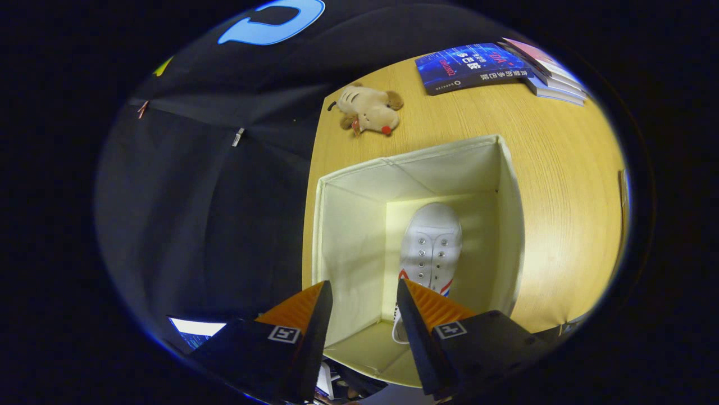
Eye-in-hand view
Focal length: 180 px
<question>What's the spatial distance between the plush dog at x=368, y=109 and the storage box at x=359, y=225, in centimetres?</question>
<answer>28.3</answer>
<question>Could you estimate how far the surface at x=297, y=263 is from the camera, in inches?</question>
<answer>33.3</answer>
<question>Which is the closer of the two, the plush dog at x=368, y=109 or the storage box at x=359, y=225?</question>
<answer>storage box</answer>
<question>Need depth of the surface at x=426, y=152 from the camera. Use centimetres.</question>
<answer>13.8</answer>
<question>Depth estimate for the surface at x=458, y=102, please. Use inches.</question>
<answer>10.9</answer>
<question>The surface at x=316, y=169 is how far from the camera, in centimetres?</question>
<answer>52.4</answer>
